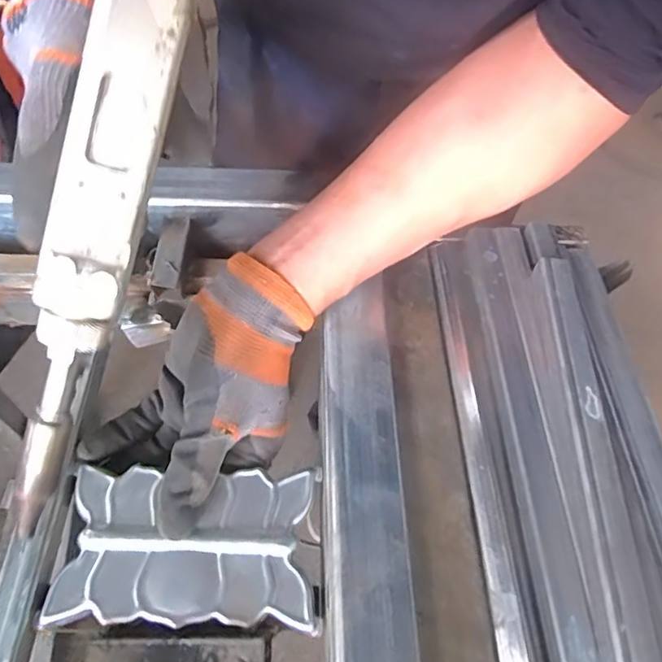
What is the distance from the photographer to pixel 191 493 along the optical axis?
0.942ft

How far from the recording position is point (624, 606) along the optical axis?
10.84 inches

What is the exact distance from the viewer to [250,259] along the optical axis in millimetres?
319

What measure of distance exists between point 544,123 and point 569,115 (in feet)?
0.046

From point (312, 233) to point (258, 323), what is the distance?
2.45 inches

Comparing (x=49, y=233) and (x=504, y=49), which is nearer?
(x=49, y=233)

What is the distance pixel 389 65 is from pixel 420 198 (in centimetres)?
12.0

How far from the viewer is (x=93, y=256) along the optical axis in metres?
0.198

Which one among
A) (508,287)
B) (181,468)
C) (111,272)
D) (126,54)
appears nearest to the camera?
(126,54)

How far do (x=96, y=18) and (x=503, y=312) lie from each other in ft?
1.010

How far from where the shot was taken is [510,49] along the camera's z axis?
312mm

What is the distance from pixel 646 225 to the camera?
2.044 m

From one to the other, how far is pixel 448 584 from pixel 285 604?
0.274 ft

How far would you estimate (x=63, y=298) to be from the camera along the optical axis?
0.198 meters

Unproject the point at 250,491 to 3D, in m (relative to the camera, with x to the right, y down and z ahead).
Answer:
(-0.045, 0.089, 0.311)

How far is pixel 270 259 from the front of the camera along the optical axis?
1.049 feet

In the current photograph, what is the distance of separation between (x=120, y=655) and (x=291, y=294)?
0.194 meters

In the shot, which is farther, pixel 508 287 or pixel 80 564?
pixel 508 287

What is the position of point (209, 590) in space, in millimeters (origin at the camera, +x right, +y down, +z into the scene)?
(-62, 131, 284)

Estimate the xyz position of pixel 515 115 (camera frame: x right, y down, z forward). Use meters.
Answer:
(0.102, -0.120, 0.302)

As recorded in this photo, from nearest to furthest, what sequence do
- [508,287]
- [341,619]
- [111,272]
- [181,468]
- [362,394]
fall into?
1. [111,272]
2. [341,619]
3. [181,468]
4. [362,394]
5. [508,287]

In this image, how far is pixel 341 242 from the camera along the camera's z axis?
1.030 feet
